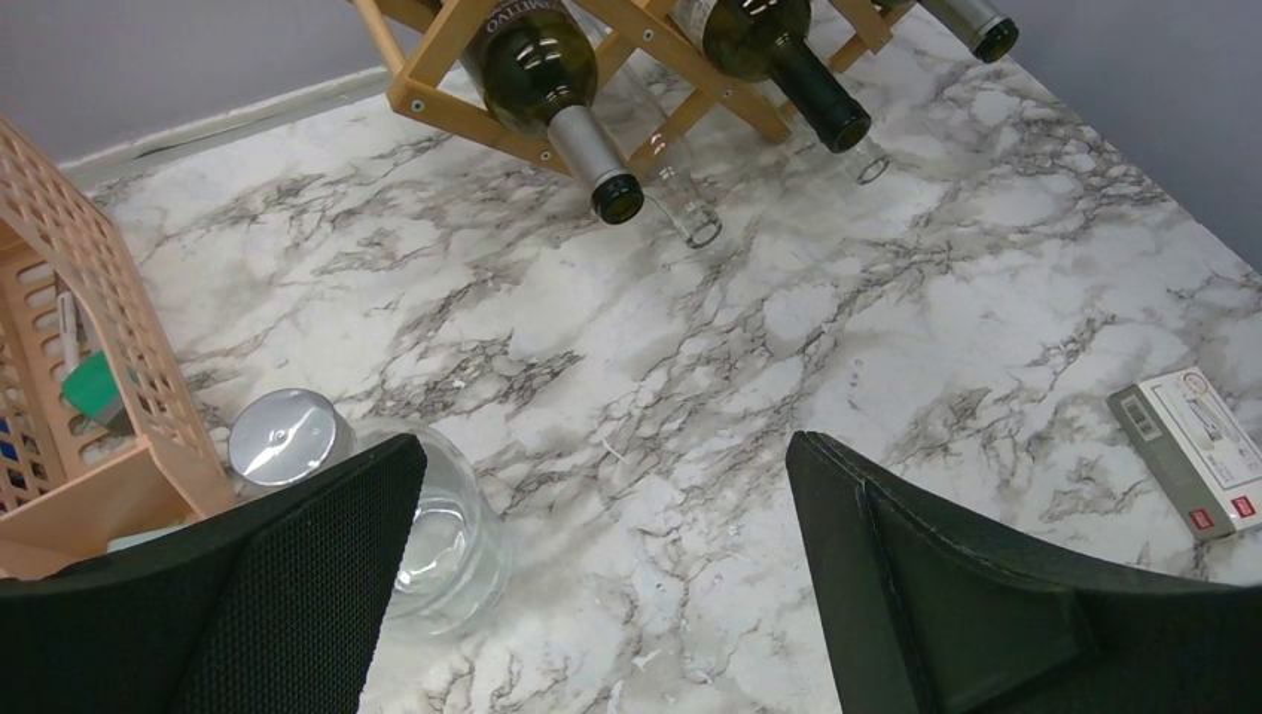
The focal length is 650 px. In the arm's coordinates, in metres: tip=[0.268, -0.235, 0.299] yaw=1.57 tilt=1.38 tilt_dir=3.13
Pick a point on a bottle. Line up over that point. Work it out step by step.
Bottle: at (747, 33)
Where the gripper would land: (591, 617)
Error right in the image ≈ 0.089 m
Error up in the image ≈ 0.324 m
Image right, in the arm's axes = (cos(yaw), sin(yaw)) = (cos(1.57), sin(1.57)) = (0.001, 1.000)
Image up, in the arm's axes = (-sin(yaw), cos(yaw)) = (-1.000, 0.001)
Move = error right · image right + error up · image up = 0.089 · (0.001, 1.000) + 0.324 · (-1.000, 0.001) = (-0.324, 0.089) m
Goal = tip + move = (0.268, -0.235) + (-0.324, 0.089) = (-0.056, -0.146) m
Distance to move = √((-0.324)² + 0.089²) = 0.336 m
Lined up to begin with (within 0.02 m)? 0.336 ≥ 0.02, so no
